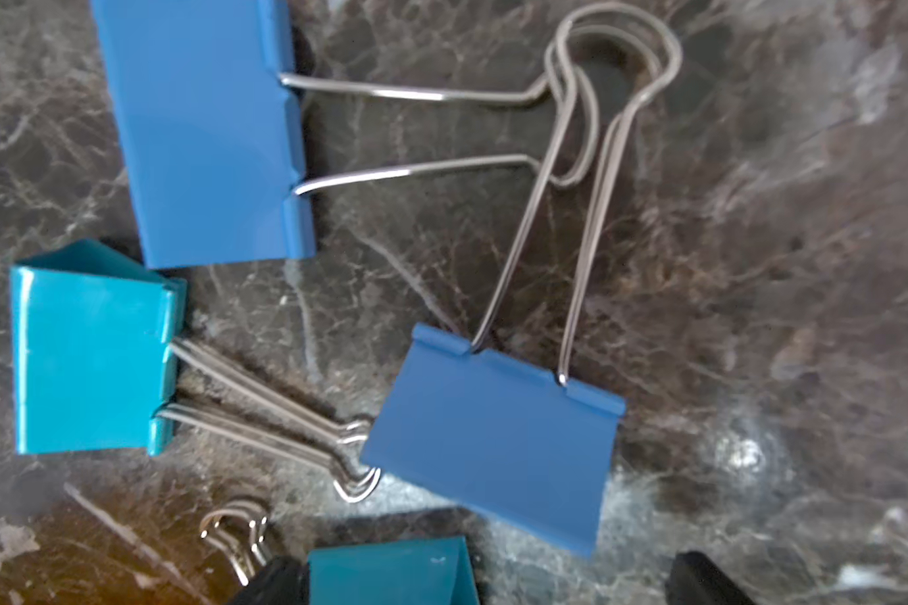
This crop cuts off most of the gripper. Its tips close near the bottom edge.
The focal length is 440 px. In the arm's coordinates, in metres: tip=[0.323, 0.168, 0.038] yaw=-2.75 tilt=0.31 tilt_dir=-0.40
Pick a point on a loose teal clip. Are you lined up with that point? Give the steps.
Loose teal clip: at (394, 592)
Going straight down, the gripper lands at: (504, 507)
Gap right in the picture ~ -0.027 m
Gap up in the picture ~ -0.019 m
Picture right, in the arm's axes = (cos(yaw), sin(yaw)) = (cos(-2.75), sin(-2.75)) = (-0.924, -0.382)
Picture up, in the arm's axes = (-sin(yaw), cos(yaw)) = (0.382, -0.924)
Move = gap right * picture right + gap up * picture up = -0.027 * (-0.924, -0.382) + (-0.019) * (0.382, -0.924) = (0.018, 0.028) m
Goal = tip + move = (0.323, 0.168) + (0.018, 0.028) = (0.341, 0.196) m
Distance to move = sqrt(0.018**2 + 0.028**2) = 0.033 m
Lined up (within 0.02 m)? 0.033 >= 0.02, so no
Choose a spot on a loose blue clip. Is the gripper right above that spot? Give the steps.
Loose blue clip: at (497, 439)
Going straight down, the gripper lands at: (504, 507)
Gap right in the picture ~ 0.001 m
Gap up in the picture ~ 0.029 m
Picture right, in the arm's axes = (cos(yaw), sin(yaw)) = (cos(-2.75), sin(-2.75)) = (-0.924, -0.382)
Picture up, in the arm's axes = (-sin(yaw), cos(yaw)) = (0.382, -0.924)
Move = gap right * picture right + gap up * picture up = 0.001 * (-0.924, -0.382) + 0.029 * (0.382, -0.924) = (0.010, -0.027) m
Goal = tip + move = (0.323, 0.168) + (0.010, -0.027) = (0.333, 0.141) m
Distance to move = sqrt(0.010**2 + (-0.027)**2) = 0.029 m
Lined up (within 0.02 m)? 0.029 >= 0.02, so no
